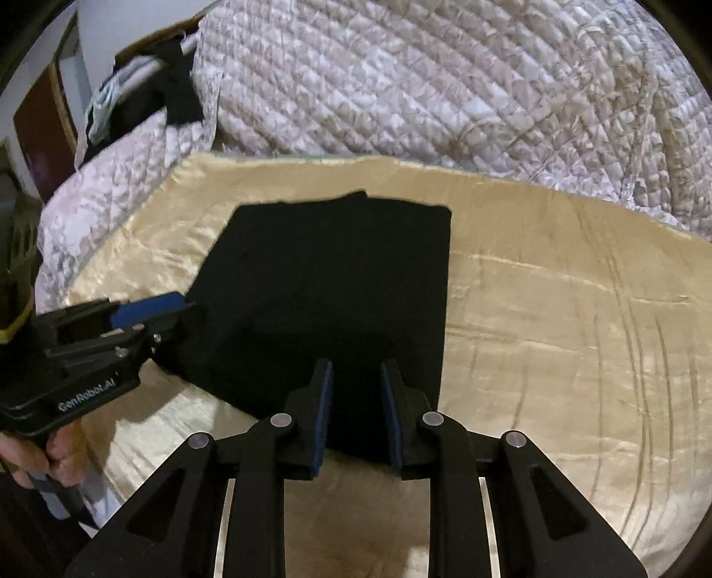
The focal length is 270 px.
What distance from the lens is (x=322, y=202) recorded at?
226 millimetres

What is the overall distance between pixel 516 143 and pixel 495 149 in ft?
0.112

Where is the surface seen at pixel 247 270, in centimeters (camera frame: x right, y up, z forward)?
(-7.8, 2.0, 18.7)

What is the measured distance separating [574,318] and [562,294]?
23 mm

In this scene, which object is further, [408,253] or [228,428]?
[408,253]

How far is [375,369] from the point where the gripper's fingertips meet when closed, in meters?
0.010

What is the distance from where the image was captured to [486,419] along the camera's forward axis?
0.395ft

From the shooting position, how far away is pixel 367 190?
296mm

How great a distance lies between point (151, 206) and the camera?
1.121ft

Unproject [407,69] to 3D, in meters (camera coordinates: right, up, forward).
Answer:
(0.076, 0.327, 0.283)

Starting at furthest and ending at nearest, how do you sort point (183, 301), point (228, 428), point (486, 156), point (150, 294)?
1. point (486, 156)
2. point (150, 294)
3. point (183, 301)
4. point (228, 428)

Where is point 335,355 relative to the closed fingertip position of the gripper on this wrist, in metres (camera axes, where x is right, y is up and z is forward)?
(-0.010, 0.007, 0.008)

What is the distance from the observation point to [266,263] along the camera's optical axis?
18.7 cm

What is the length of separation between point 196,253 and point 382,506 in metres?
0.303

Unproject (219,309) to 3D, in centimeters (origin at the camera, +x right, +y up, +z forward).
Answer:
(-9.1, -0.8, 16.9)

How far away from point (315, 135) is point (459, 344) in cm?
39.5

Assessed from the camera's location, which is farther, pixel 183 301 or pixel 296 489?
pixel 183 301

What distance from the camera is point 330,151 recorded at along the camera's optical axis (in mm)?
398

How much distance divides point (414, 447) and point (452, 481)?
0.71 inches

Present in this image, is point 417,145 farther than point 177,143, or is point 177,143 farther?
point 177,143

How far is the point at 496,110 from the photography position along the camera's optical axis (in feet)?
0.839

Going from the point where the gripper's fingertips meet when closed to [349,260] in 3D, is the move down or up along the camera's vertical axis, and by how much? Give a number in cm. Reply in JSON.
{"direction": "up", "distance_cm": 6.1}

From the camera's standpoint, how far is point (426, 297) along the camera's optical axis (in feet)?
0.491

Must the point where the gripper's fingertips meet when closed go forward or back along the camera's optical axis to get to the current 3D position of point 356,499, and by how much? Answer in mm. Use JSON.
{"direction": "back", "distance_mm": 26}

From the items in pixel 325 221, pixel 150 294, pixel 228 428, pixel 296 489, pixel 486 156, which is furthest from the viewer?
pixel 486 156

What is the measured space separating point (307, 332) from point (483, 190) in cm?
25.7

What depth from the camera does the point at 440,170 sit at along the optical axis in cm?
31.4
